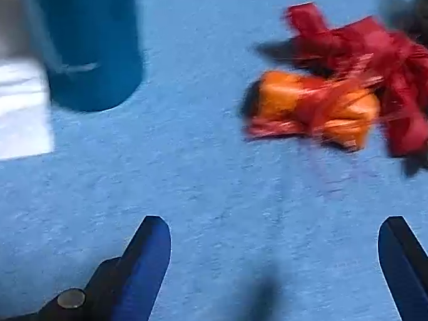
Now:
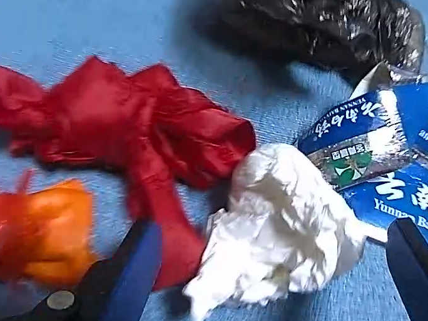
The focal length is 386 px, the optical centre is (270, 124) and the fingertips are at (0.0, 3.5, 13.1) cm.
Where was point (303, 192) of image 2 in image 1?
out of view
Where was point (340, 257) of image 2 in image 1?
out of view
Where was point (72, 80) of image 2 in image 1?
[360, 24]
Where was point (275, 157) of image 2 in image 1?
out of view
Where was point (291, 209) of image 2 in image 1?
out of view
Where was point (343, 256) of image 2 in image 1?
out of view
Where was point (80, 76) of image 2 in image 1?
[364, 23]
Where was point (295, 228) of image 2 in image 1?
out of view
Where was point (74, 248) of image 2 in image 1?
[367, 113]
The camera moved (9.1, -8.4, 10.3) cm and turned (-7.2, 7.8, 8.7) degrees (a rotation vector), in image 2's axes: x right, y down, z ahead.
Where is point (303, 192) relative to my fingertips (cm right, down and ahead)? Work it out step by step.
Match in image 1: out of view, so can't triangulate
Depth by eye ≈ 13.1 cm
Right of the camera = (x − centre x) × depth / focal length = (303 − 270) × 13.1 / 386 = 1.1 cm
Down from the camera = (y − centre y) × depth / focal length = (192 − 124) × 13.1 / 386 = 2.3 cm
Offset = (right, down, depth) − fingertips = (1.1, 2.3, 13.1) − (0.0, 3.5, 13.1) = (1.1, -1.2, 0.0) cm
Is that point where the fingertips would close? maybe
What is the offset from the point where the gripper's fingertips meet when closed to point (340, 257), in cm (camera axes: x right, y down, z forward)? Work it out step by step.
Match in image 1: out of view, so can't triangulate
Depth by eye ≈ 13.0 cm
Right of the camera ≈ 2.5 cm
Down from the camera ≈ 4.7 cm
Offset = (right, down, depth) − fingertips = (2.5, 4.7, 13.0) − (0.0, 3.5, 13.1) = (2.5, 1.2, -0.1) cm
Is that point where the fingertips would close? maybe
